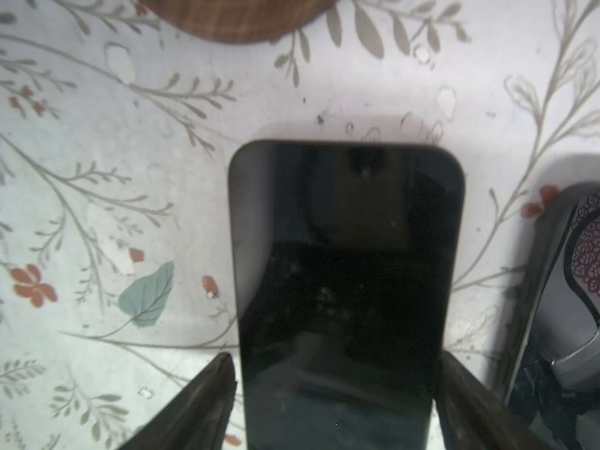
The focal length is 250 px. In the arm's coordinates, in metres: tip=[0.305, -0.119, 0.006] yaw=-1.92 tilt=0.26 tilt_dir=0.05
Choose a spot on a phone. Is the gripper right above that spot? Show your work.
Phone: at (343, 313)
Spot straight below the gripper: (333, 368)
Offset right in the image ≈ 0.004 m
Offset up in the image ≈ 0.023 m
Image right, in the arm's axes = (cos(yaw), sin(yaw)) = (cos(-1.92), sin(-1.92)) = (-0.342, -0.940)
Image up, in the arm's axes = (-sin(yaw), cos(yaw)) = (0.940, -0.342)
Move = offset right × image right + offset up × image up = 0.004 × (-0.342, -0.940) + 0.023 × (0.940, -0.342) = (0.020, -0.012) m
Target = tip + move = (0.305, -0.119) + (0.020, -0.012) = (0.325, -0.131) m
Distance to move = √(0.020² + (-0.012)²) = 0.023 m
Lined up (within 0.02 m)? 0.023 ≥ 0.02, so no
